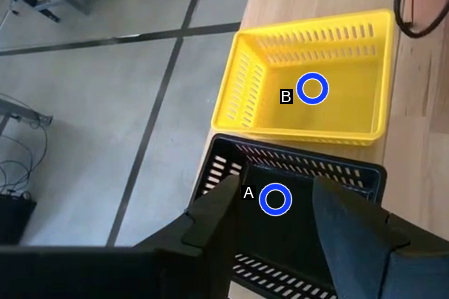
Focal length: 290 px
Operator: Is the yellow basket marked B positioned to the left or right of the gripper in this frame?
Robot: right
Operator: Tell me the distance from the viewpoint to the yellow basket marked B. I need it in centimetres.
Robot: 35.9 cm
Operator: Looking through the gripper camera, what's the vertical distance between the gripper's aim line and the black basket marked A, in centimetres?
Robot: down by 9.7 cm
